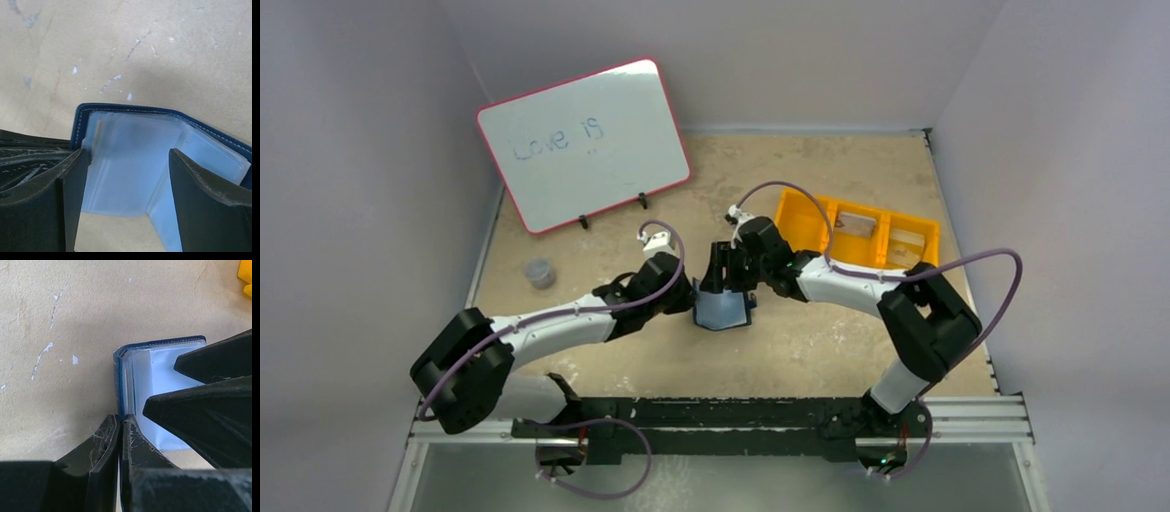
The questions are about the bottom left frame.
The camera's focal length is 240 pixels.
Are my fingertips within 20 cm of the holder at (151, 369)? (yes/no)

yes

